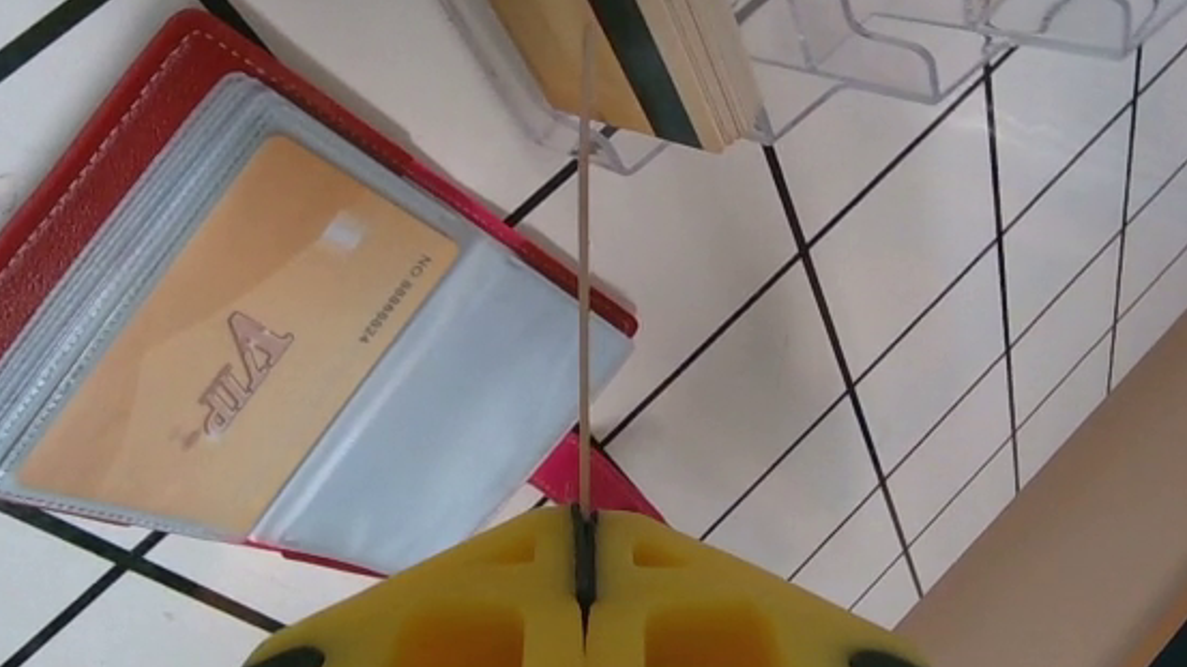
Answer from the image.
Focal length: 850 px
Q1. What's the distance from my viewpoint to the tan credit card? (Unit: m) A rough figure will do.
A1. 0.18 m

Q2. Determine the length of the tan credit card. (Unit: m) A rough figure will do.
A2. 0.08 m

